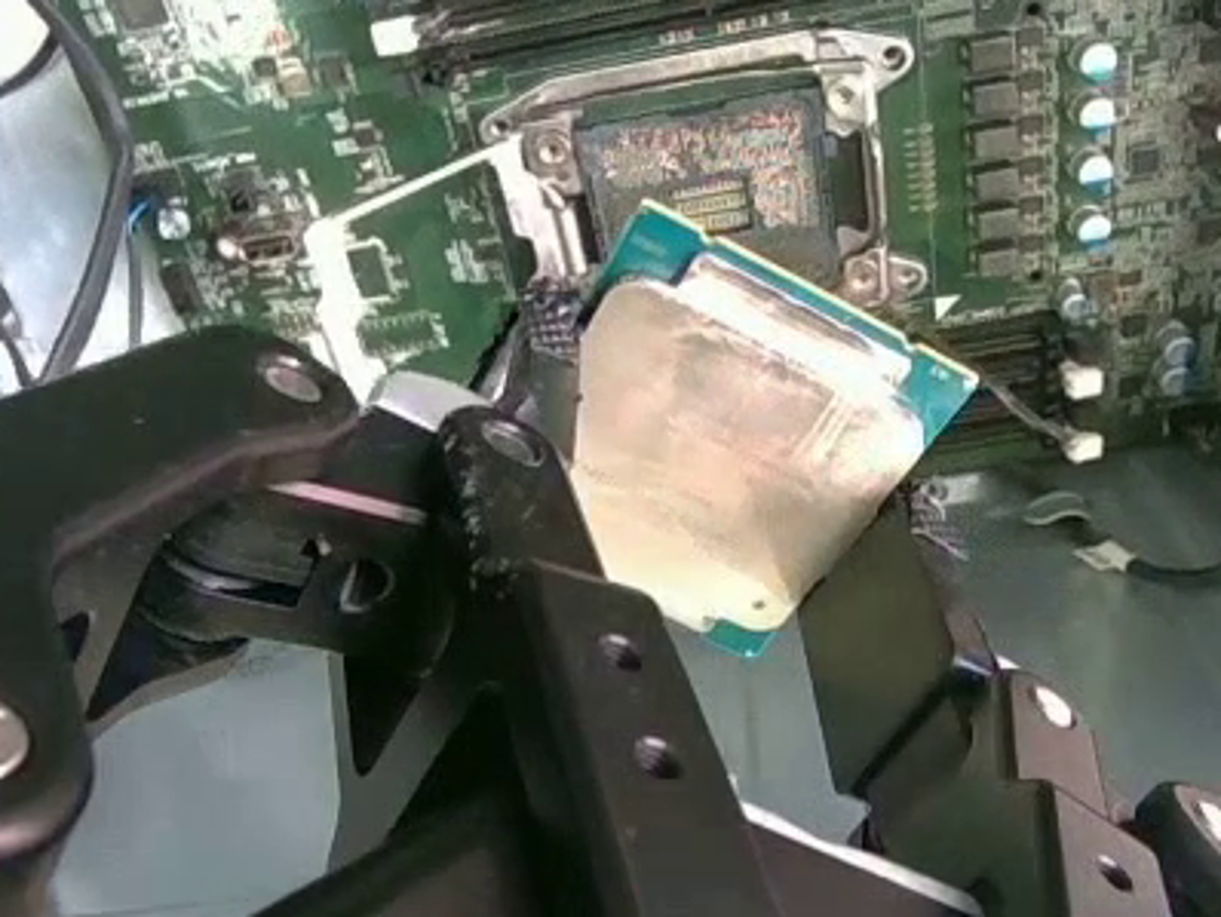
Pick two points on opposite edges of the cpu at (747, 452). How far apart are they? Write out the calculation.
Real size ~ 4.1 cm
Opposite edges: (577, 361), (868, 518)
Apparent size = sqrt((868 - 577)**2 + (518 - 361)**2) = 331 px
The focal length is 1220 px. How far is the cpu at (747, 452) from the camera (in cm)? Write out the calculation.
Depth = focal length * real size / apparent size = 1220 * 4.1 / 331 = 15.1 cm
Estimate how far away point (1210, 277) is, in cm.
31.1
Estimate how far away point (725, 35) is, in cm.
27.7
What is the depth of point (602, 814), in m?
0.071
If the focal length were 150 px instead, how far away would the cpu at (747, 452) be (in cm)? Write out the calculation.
Depth = focal length * real size / apparent size = 150 * 4.1 / 331 = 1.9 cm
